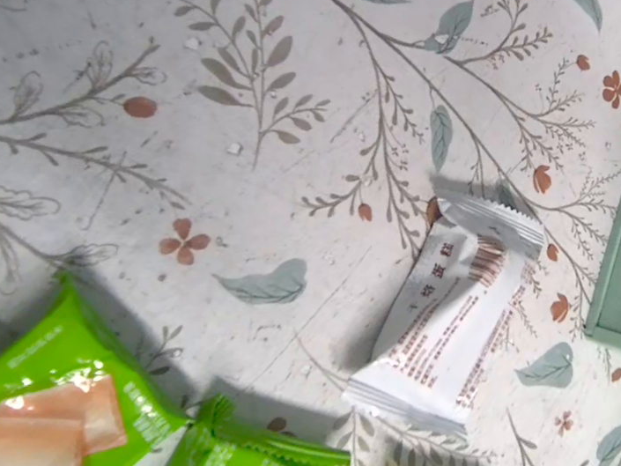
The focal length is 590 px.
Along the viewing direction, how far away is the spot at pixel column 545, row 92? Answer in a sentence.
Looking through the camera, the spot at pixel column 545, row 92 is about 9.3 in away.

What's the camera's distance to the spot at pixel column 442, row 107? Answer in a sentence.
From the lens, the spot at pixel column 442, row 107 is about 8.7 in away.

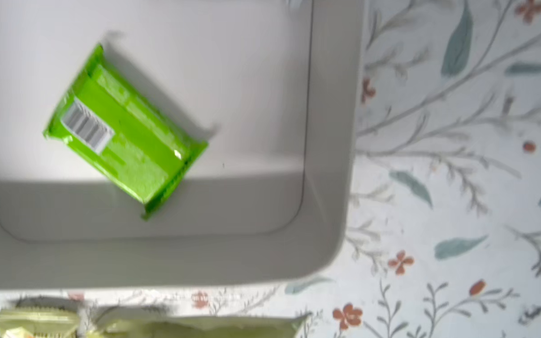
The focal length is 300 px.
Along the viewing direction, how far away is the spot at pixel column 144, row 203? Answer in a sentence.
Looking through the camera, the spot at pixel column 144, row 203 is about 6.0 in away.

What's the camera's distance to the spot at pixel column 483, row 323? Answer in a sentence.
From the lens, the spot at pixel column 483, row 323 is about 9.2 in away.

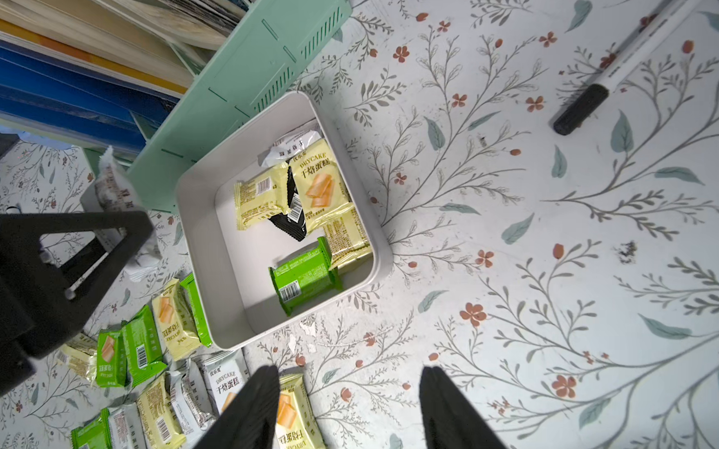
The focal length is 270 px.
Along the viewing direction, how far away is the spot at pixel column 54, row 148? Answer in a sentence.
Looking through the camera, the spot at pixel column 54, row 148 is about 19.8 in away.

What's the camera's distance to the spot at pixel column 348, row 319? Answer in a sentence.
From the lens, the spot at pixel column 348, row 319 is about 11.1 in away.

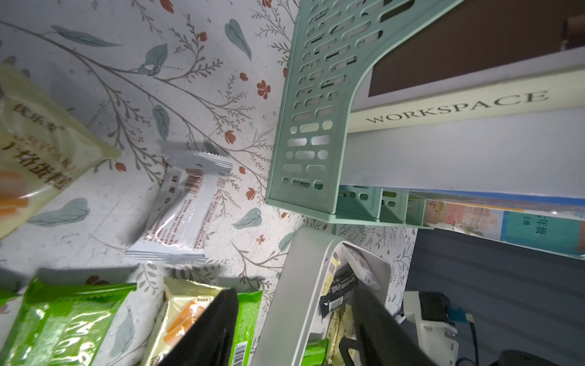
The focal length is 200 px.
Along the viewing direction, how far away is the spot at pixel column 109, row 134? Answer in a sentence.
Looking through the camera, the spot at pixel column 109, row 134 is about 5.3 in away.

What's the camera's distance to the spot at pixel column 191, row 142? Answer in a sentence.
From the lens, the spot at pixel column 191, row 142 is about 6.7 in away.

